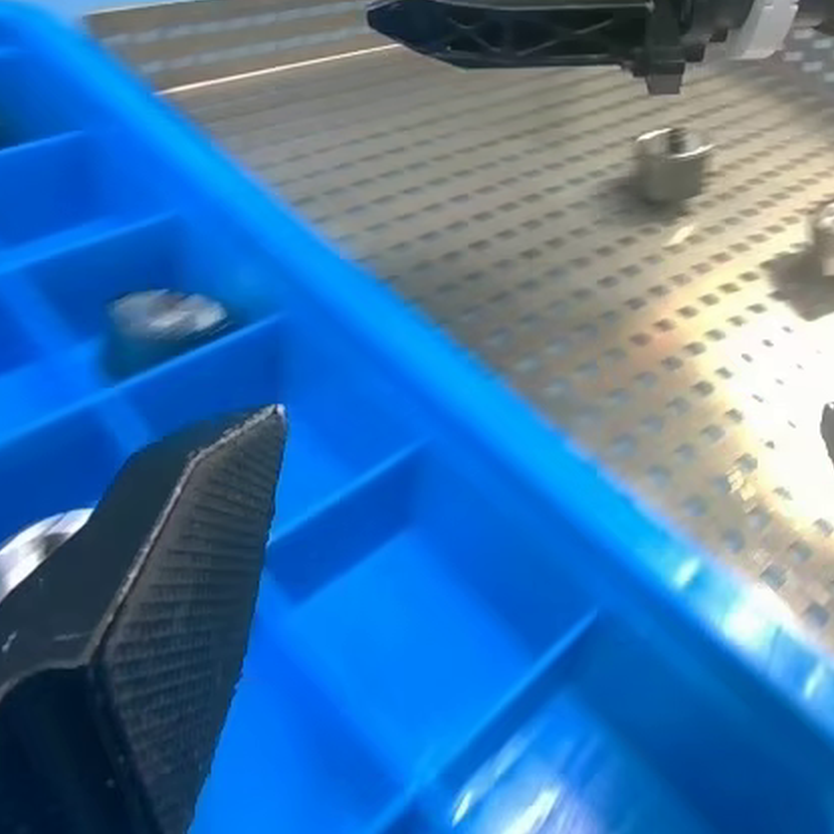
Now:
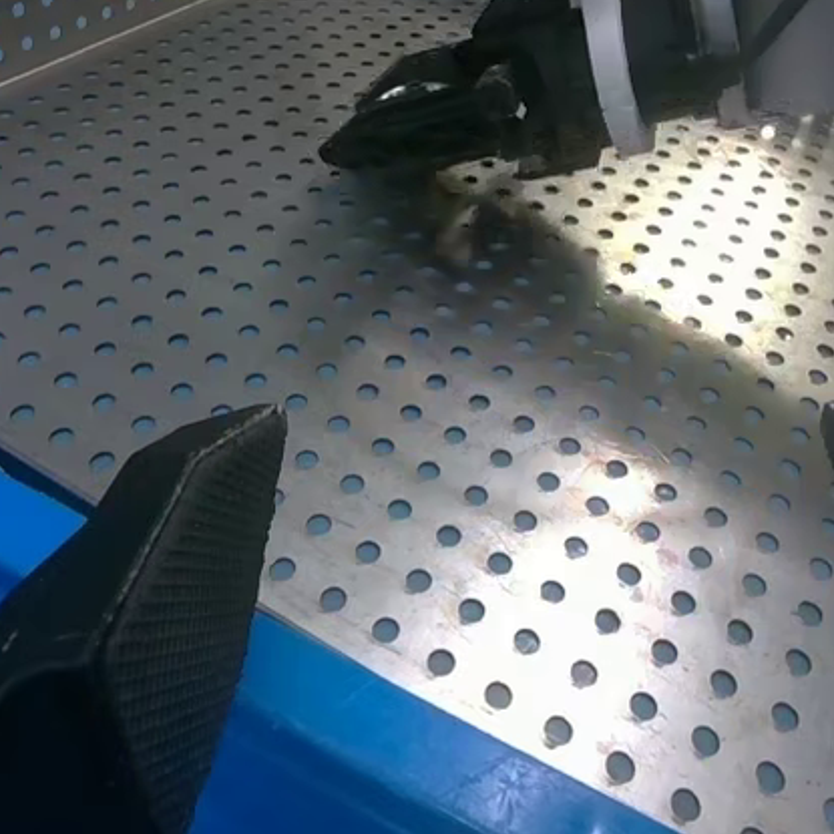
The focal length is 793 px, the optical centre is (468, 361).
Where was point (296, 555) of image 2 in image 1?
hidden
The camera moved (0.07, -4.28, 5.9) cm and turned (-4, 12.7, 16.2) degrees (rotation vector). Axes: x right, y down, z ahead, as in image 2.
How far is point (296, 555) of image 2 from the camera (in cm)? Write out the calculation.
In image 1: hidden, so can't triangulate
Depth by eye ≈ 20.1 cm
